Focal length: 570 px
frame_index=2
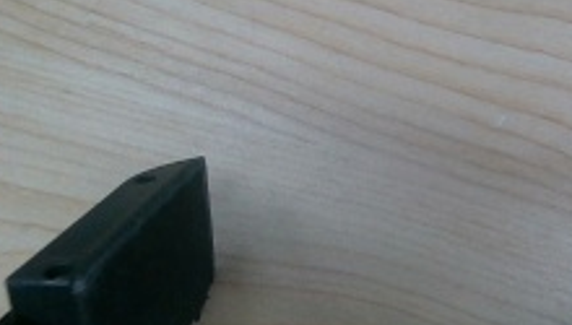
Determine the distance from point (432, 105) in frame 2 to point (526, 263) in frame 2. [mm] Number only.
37
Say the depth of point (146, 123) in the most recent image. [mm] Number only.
122
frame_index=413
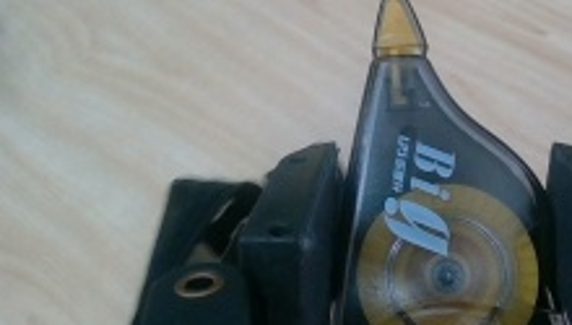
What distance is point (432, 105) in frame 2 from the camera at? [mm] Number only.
113
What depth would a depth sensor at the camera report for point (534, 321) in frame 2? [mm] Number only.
90
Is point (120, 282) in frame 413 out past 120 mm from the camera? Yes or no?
yes
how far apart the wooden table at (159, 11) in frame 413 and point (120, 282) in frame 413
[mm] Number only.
182
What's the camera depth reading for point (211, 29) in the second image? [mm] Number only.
357
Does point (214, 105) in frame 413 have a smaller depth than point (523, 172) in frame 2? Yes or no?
no
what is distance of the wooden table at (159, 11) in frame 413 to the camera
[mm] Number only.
376
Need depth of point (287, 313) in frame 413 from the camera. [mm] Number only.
76
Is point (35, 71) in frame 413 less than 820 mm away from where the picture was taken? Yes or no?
yes
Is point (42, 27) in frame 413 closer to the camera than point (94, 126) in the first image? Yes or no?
no
